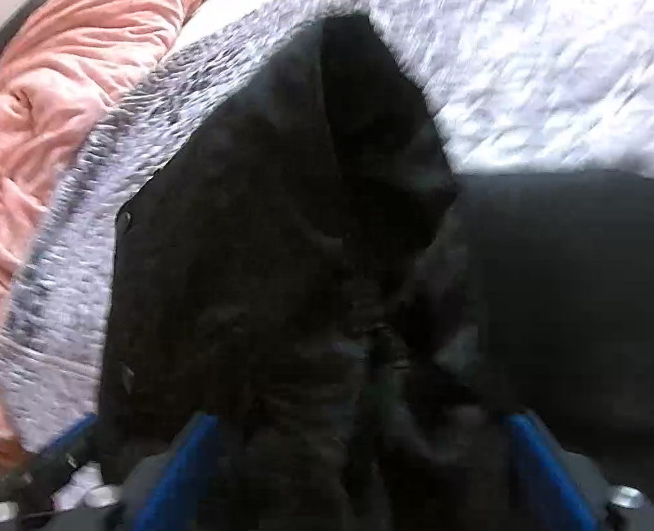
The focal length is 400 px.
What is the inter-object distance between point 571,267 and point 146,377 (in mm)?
195

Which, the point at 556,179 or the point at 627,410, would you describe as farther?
the point at 556,179

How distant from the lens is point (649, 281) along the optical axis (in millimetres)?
120

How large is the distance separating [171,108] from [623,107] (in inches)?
21.83

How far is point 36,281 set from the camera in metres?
0.542

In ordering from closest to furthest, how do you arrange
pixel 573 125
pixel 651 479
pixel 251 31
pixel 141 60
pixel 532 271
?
pixel 651 479
pixel 532 271
pixel 573 125
pixel 251 31
pixel 141 60

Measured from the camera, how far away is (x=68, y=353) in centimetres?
41.8

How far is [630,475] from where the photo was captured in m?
0.100

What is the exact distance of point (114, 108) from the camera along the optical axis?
0.628 m

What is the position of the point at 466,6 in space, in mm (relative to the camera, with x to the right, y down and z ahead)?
(114, -234, 286)

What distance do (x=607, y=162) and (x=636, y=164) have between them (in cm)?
1.7

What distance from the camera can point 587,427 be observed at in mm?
116

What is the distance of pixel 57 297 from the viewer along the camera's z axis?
513 millimetres

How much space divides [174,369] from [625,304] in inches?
7.48

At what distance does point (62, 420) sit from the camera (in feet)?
1.234

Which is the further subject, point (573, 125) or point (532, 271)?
point (573, 125)

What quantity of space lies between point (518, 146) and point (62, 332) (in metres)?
0.551

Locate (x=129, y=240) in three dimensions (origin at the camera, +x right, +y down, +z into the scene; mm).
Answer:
(-101, -15, 187)

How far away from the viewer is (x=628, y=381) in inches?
4.45

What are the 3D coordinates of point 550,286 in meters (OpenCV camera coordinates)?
(0.089, 0.007, 0.143)

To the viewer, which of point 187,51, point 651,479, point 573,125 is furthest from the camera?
point 187,51

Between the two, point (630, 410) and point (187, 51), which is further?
point (187, 51)

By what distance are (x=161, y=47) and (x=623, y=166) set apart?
3.378 feet
